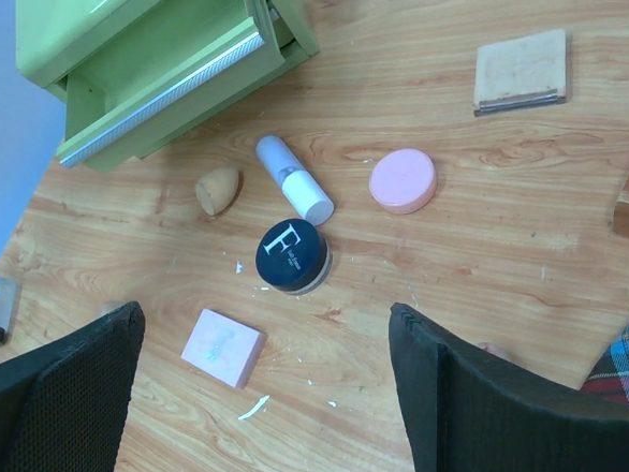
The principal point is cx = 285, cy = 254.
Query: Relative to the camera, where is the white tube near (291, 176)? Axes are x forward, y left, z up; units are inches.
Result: [16.7, -0.2, 2.8]
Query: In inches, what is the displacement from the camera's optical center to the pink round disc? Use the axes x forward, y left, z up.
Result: [14.9, -3.8, 2.4]
